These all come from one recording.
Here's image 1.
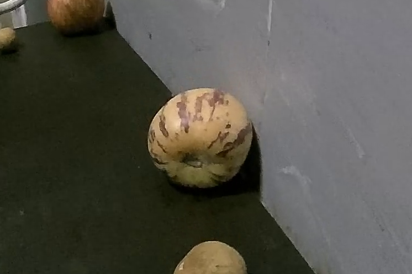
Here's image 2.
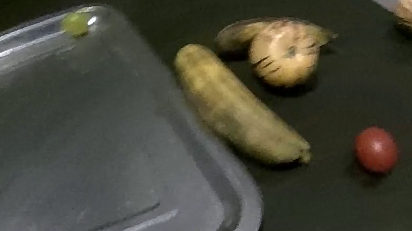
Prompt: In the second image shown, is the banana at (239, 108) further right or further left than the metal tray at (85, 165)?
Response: right

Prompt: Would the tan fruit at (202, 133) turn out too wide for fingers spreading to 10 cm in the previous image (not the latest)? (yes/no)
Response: no

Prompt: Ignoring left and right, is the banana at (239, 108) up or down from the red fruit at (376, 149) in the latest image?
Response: up

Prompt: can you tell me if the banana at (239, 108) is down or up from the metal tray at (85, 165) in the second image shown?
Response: up

